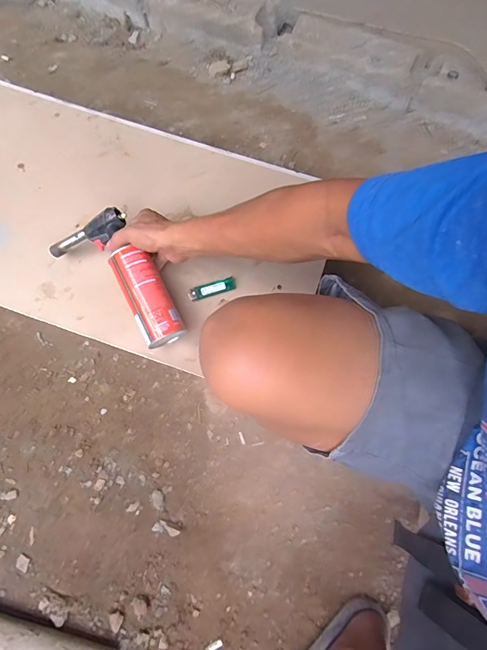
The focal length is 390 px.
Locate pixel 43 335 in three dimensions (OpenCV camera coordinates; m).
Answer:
(-0.458, 0.024, 0.895)

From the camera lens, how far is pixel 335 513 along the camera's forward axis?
2.512ft

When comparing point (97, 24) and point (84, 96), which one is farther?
point (97, 24)

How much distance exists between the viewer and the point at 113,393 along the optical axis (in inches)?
33.75

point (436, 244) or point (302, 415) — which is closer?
point (436, 244)

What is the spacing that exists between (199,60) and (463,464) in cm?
128.1

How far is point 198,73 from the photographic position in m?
1.15

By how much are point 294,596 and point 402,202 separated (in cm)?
73.5

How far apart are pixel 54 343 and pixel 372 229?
78.5 cm

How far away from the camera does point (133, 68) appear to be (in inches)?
43.86

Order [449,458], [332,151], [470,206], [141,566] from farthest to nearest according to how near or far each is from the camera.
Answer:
[332,151]
[141,566]
[449,458]
[470,206]

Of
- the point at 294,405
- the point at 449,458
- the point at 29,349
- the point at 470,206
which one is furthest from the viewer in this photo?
the point at 29,349

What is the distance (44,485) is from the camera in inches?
31.38

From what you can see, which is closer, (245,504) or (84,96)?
(245,504)

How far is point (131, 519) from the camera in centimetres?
78.6

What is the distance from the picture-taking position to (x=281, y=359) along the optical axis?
1.085ft

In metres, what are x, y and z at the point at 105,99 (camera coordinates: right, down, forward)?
(-0.389, -0.635, 1.102)

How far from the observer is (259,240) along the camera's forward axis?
45.4cm

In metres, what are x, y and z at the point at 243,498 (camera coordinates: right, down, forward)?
(-0.001, 0.347, 0.785)

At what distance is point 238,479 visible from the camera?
796 mm

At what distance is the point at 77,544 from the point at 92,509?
0.07 metres

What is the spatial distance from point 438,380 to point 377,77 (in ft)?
3.22

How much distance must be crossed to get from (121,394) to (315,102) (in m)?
0.93
